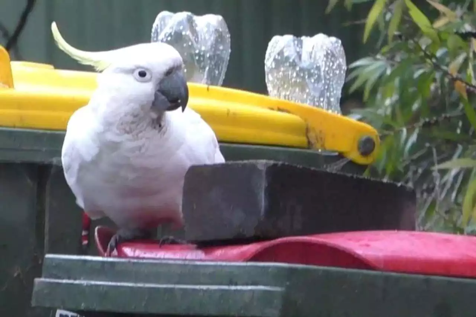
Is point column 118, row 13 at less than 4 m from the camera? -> yes
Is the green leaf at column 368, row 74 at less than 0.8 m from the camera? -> no
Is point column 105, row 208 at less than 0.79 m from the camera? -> no
